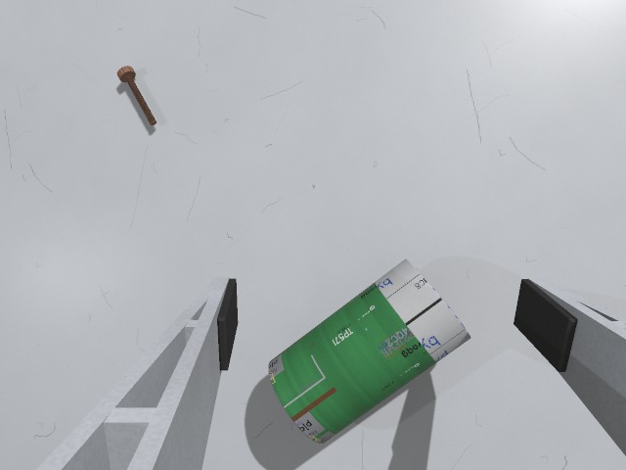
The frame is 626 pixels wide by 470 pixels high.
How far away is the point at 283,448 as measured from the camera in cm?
17.6

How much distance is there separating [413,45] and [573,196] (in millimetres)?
81

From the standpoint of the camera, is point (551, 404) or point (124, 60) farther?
point (124, 60)

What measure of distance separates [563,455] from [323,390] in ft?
0.300

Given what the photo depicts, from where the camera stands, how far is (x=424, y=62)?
176 mm

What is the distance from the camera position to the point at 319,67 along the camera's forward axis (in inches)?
7.16

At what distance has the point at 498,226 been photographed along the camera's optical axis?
17.0 cm

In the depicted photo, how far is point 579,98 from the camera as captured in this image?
0.169 meters

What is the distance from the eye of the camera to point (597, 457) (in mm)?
162

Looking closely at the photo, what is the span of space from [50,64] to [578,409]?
256 mm

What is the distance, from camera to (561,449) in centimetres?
16.4

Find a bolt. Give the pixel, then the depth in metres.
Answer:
(128, 77), 0.187 metres

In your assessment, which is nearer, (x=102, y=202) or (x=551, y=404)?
(x=551, y=404)

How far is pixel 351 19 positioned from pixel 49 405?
0.679 ft

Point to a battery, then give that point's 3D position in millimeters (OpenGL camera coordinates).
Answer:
(365, 352), at (16, -37, -142)

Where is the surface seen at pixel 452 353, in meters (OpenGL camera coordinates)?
(0.051, -0.044, -0.170)

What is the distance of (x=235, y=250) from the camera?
0.183 m

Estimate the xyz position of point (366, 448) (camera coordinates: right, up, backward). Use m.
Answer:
(0.020, -0.081, -0.172)
